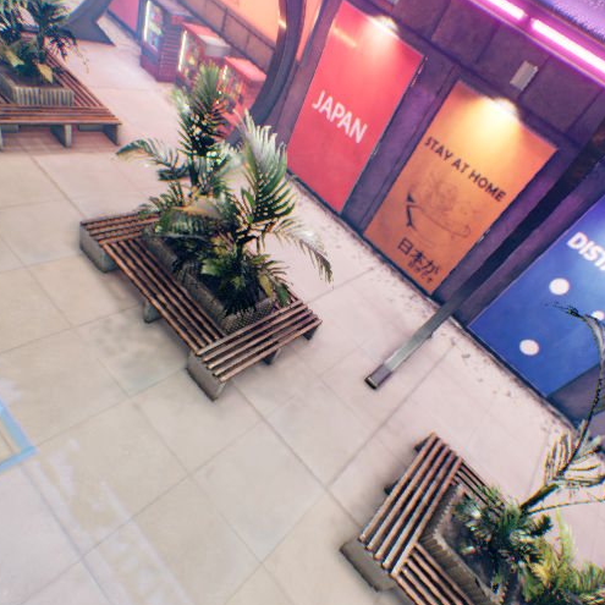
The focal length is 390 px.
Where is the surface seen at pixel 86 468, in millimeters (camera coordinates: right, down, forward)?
(-2787, 2165, 4999)

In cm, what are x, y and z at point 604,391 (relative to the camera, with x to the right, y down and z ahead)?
(713, 213, 888)

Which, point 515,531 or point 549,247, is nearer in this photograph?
point 515,531

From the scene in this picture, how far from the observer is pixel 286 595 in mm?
4809

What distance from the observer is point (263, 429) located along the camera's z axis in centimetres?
633

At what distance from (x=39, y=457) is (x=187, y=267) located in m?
3.53

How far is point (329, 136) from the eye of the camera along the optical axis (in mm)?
11274

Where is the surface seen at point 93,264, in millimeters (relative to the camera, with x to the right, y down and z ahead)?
(-3817, -659, 7356)

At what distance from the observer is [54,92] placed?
9.12 meters

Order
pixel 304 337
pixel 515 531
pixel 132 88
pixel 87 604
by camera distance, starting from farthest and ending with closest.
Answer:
1. pixel 132 88
2. pixel 304 337
3. pixel 515 531
4. pixel 87 604

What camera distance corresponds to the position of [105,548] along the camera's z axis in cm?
449

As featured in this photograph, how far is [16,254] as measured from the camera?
22.5 ft

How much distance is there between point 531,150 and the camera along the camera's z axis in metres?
8.33

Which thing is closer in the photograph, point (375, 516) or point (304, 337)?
point (375, 516)

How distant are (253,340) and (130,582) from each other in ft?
12.1

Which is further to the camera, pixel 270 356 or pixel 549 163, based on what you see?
pixel 549 163

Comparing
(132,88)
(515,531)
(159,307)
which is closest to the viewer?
(515,531)

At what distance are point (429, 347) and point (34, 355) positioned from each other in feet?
26.4

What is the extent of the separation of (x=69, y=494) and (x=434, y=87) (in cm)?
1045

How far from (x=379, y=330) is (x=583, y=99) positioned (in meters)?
6.02

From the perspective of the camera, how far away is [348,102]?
34.8 feet

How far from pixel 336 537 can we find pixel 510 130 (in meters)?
8.64

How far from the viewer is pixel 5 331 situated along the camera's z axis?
586 cm
